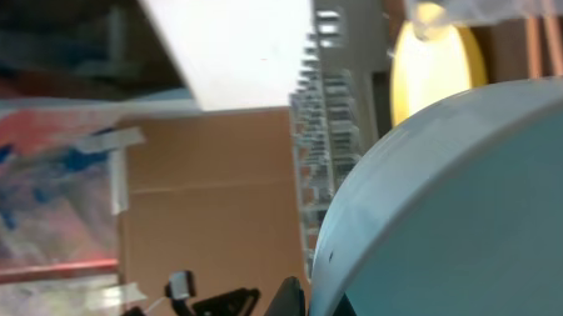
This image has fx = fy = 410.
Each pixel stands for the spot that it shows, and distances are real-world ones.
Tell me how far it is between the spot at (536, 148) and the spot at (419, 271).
Around 5.2cm, point to point.
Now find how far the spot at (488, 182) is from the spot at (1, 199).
It comes to 134.9cm.
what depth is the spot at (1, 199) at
Somewhere near 117.0cm.
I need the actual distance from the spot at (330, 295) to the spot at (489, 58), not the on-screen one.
Around 30.4cm.
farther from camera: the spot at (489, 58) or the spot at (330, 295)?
The spot at (489, 58) is further.
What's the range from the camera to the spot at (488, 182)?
Roughly 11.9cm.
